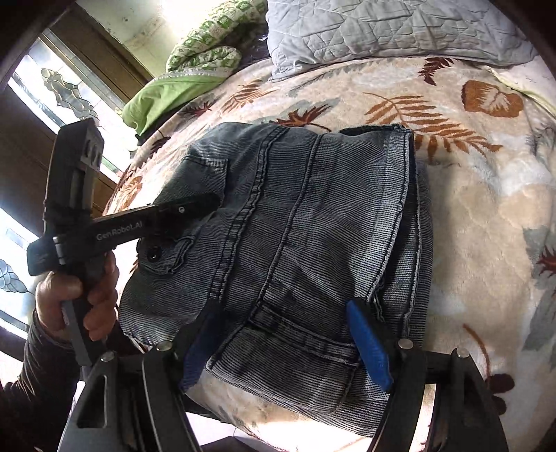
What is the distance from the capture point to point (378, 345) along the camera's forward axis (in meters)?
0.07

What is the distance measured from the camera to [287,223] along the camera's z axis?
0.426 ft

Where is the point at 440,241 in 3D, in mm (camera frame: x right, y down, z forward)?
(105, -3, 114)

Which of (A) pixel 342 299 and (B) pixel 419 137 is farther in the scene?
(B) pixel 419 137

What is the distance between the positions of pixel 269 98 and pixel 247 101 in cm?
6.0

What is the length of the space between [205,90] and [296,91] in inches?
13.37

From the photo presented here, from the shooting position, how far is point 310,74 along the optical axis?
320mm

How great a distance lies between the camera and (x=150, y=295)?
0.465 ft

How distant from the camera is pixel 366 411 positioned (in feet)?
0.25

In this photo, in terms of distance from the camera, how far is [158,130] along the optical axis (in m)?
0.47

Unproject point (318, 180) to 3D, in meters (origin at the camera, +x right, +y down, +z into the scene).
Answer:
(0.023, -0.041, 0.132)

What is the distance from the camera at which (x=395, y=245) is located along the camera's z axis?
0.342ft

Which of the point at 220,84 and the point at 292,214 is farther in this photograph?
the point at 220,84

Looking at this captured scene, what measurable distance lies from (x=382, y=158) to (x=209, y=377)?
0.21 m

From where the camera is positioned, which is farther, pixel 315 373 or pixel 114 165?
pixel 114 165

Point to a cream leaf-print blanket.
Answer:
(469, 215)

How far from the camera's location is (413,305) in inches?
3.65

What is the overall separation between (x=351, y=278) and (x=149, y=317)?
0.14 meters
